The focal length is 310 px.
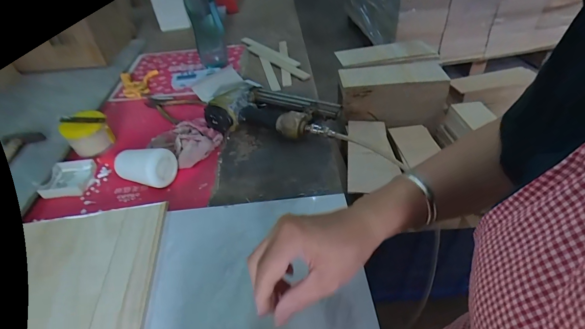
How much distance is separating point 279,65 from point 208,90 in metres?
0.218

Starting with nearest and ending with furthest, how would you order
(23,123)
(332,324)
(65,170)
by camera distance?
1. (332,324)
2. (65,170)
3. (23,123)

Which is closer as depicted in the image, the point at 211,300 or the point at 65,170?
the point at 211,300

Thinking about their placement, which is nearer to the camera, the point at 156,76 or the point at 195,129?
the point at 195,129

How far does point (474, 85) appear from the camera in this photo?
96.8cm

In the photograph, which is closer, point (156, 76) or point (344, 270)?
point (344, 270)

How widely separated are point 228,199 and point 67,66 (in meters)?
0.705

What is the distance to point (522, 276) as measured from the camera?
0.536ft

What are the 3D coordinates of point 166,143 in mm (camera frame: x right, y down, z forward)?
(-246, -42, 609)

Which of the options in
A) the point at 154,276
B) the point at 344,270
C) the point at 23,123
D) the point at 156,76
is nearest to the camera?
the point at 344,270

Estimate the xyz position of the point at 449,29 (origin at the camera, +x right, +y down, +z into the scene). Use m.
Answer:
(0.918, -0.795, 1.828)

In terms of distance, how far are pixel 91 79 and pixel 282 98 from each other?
0.563m

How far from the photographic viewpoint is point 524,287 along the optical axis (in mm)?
161

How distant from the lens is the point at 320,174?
0.521 m

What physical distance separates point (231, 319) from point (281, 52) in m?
0.715

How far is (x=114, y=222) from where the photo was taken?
0.449 metres

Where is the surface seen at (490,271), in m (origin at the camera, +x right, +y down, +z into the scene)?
(0.119, 0.064, 0.186)

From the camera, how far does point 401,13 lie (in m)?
1.721

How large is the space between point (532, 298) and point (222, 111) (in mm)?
527

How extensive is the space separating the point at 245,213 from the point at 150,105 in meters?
0.445

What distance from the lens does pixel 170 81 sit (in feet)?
2.704

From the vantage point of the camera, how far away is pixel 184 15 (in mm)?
1080

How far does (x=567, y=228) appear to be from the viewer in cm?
15.2
